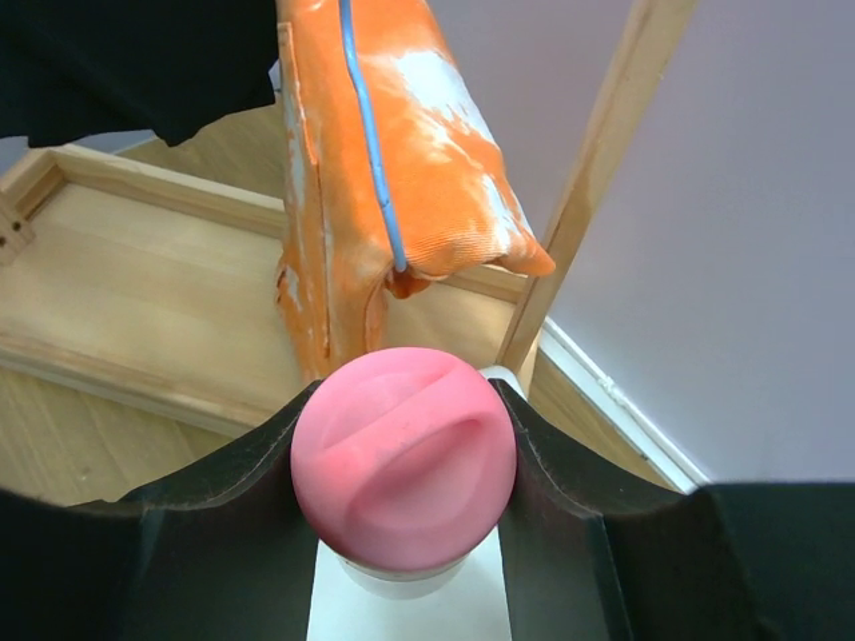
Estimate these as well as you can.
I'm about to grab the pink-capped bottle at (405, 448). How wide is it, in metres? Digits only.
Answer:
0.043
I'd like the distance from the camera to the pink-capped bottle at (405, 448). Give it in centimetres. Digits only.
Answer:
9.3
